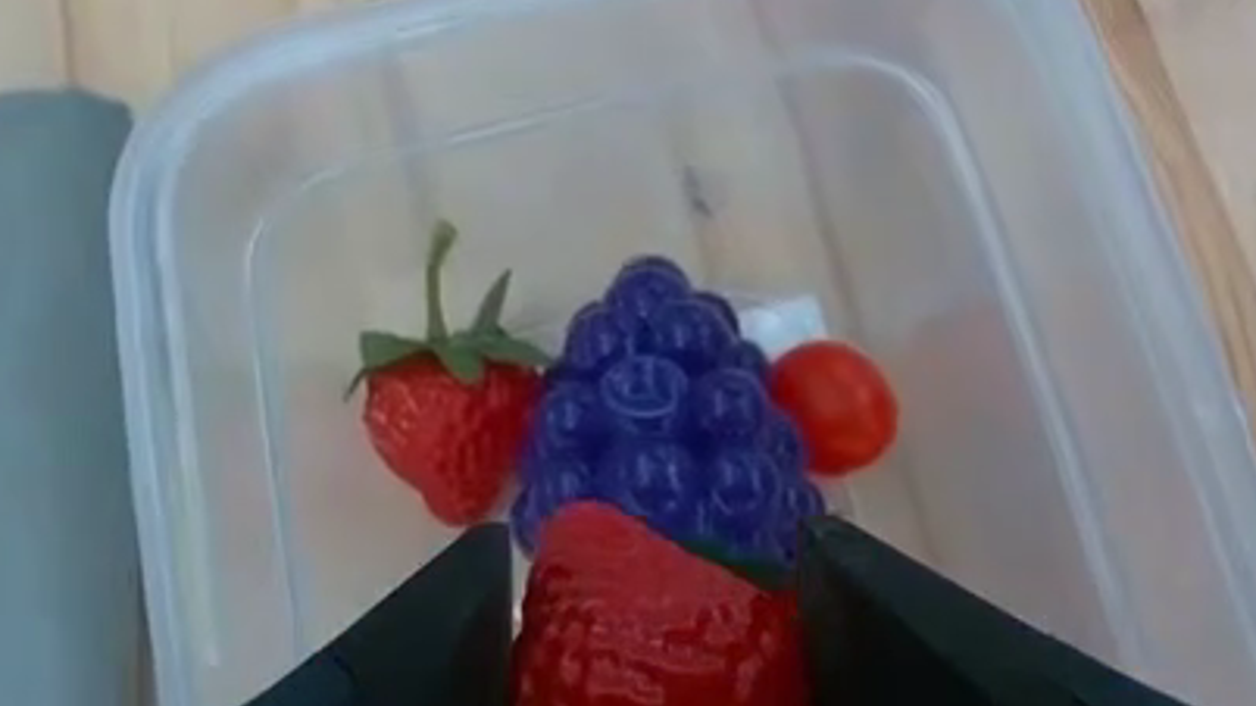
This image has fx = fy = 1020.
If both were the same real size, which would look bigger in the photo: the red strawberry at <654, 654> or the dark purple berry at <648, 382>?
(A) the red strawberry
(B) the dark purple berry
A

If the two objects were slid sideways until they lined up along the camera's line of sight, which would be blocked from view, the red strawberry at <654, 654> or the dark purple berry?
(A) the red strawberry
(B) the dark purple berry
B

